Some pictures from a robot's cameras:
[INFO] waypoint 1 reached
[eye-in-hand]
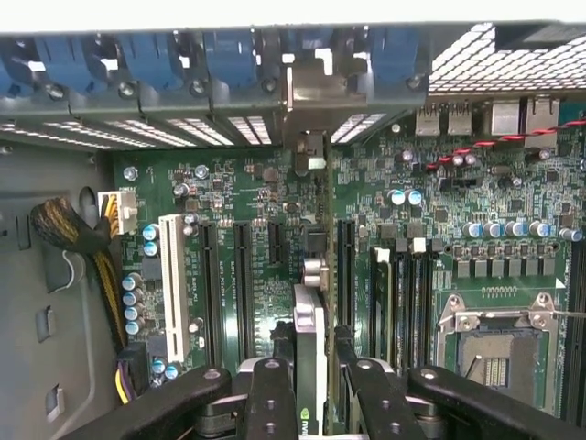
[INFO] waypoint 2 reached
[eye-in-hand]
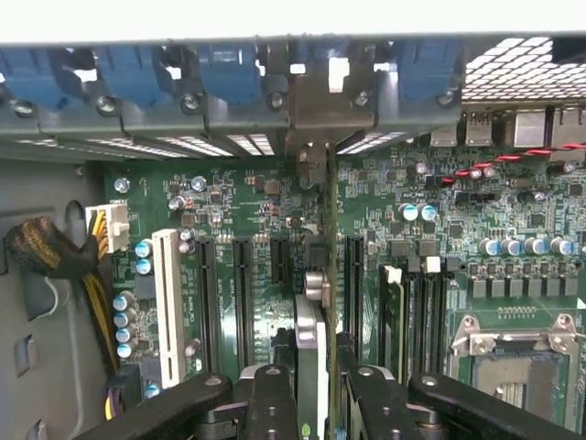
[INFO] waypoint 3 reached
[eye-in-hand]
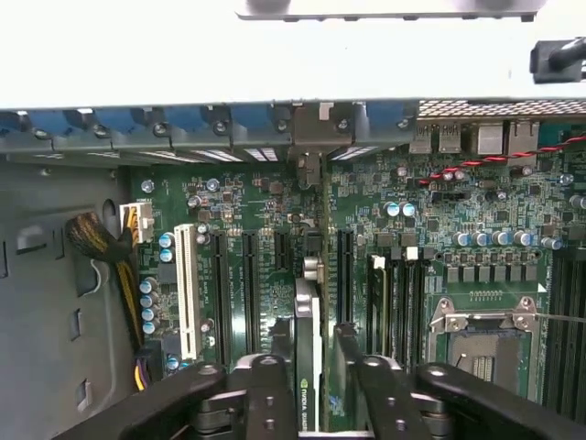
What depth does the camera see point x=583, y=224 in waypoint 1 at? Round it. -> 22 cm, roughly.
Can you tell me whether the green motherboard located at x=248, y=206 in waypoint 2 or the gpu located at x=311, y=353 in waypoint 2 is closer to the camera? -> The gpu is nearer the lens.
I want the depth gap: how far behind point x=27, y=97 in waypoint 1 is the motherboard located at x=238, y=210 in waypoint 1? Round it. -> 11 cm.
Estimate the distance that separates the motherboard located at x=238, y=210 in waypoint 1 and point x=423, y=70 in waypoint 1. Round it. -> About 14 cm.
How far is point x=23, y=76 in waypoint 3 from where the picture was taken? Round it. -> 8 cm from the camera.
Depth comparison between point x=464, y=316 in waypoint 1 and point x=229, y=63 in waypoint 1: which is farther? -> Point x=464, y=316 in waypoint 1 lies farther out.
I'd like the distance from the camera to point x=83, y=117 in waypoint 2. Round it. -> It's roughly 9 cm from the lens.
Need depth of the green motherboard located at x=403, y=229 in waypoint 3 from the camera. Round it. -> The green motherboard located at x=403, y=229 in waypoint 3 sits about 24 cm away.
